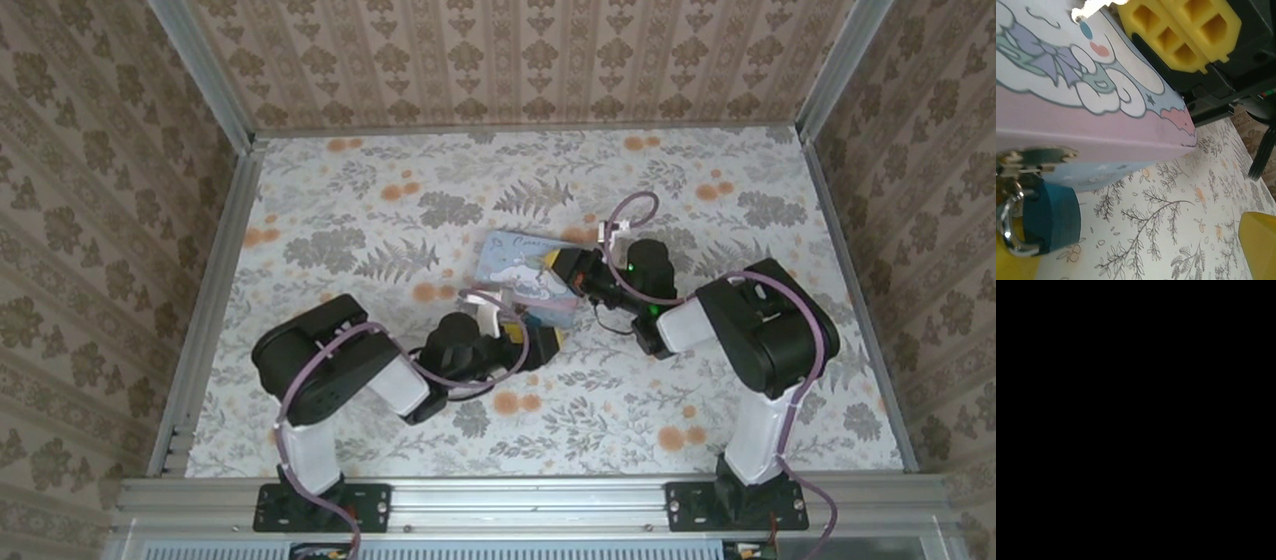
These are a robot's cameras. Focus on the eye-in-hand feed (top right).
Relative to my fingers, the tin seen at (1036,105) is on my left.
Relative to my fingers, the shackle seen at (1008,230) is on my left.
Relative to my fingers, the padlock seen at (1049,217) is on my left.
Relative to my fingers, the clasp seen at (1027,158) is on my left.
